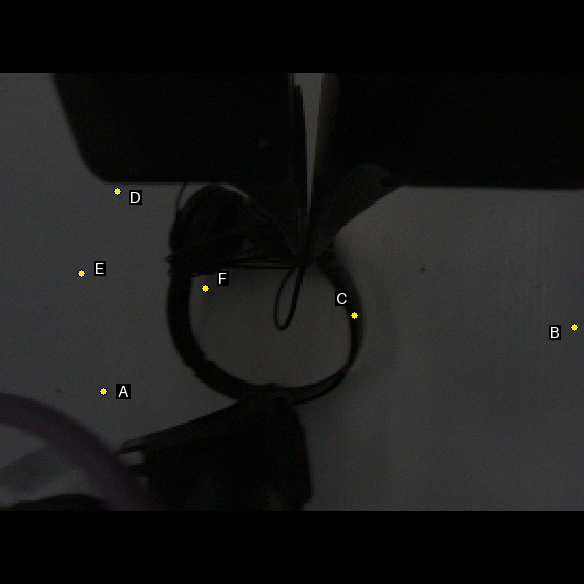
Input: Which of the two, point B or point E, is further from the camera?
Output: My answer is point E.
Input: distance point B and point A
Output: Best guess: 40.0 centimetres.
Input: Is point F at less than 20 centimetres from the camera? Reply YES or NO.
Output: NO
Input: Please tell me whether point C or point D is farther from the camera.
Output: It would be point D.
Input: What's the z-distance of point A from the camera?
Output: About 34.9 centimetres from the camera.
